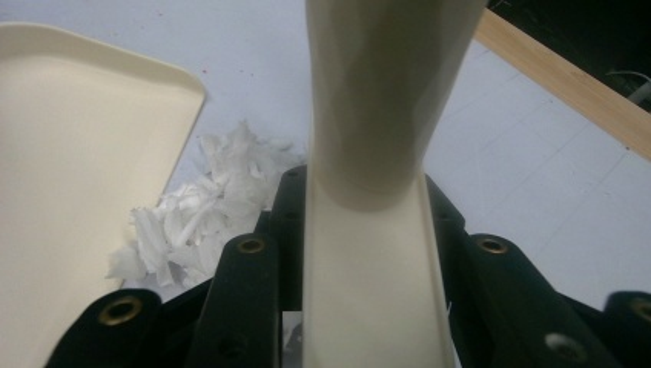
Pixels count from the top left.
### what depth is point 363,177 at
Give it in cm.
7.8cm

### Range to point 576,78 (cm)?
29.8cm

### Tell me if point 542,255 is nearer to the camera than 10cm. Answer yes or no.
No

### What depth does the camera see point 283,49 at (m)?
0.231m

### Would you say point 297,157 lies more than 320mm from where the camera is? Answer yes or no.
No

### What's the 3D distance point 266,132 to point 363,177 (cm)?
12.1cm

